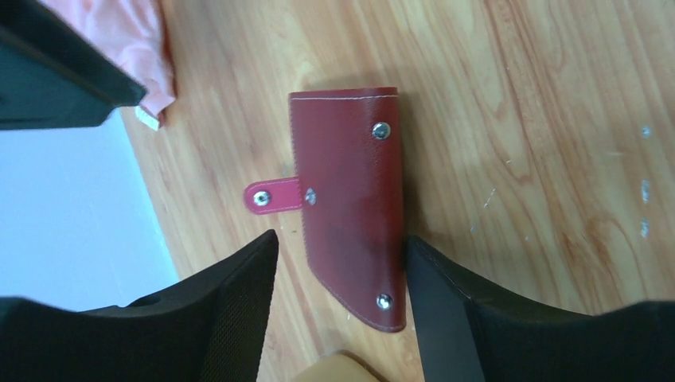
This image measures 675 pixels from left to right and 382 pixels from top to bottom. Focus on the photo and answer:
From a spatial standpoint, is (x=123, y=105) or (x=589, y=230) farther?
(x=123, y=105)

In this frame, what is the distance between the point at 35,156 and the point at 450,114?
0.679m

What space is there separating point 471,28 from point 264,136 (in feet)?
0.530

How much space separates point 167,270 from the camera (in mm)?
625

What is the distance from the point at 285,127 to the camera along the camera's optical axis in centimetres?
21.9

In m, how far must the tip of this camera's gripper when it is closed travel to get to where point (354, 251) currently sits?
0.012

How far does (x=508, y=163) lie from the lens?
4.70 inches

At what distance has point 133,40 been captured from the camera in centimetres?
34.3

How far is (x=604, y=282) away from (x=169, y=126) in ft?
1.413

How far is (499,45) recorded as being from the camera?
111mm

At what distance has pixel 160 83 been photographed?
0.352 metres

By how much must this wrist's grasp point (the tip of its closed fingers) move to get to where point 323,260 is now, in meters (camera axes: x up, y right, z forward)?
(-0.017, -0.010, 0.038)

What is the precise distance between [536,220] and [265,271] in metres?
0.095

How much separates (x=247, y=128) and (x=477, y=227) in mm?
186

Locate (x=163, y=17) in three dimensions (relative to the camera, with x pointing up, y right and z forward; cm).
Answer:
(16.8, -17.1, 32.3)

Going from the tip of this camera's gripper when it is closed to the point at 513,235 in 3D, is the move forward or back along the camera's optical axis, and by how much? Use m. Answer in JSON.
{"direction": "back", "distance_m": 0.024}

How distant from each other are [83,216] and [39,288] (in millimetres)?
122

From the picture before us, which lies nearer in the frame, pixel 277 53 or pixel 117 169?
pixel 277 53

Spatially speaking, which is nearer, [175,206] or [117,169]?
[175,206]

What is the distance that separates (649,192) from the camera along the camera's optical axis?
0.092 m

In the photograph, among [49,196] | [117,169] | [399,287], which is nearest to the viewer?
[399,287]

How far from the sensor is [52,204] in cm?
54.6

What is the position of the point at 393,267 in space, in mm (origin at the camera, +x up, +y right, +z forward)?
(-30, 21, 144)

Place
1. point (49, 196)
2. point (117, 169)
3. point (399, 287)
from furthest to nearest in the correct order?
point (117, 169) > point (49, 196) > point (399, 287)

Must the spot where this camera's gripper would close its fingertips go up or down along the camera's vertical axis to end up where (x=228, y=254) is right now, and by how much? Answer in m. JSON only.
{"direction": "down", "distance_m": 0.047}

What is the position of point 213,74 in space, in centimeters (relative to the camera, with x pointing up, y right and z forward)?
(9.7, -10.5, 27.7)

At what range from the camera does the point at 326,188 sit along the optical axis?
0.167 m
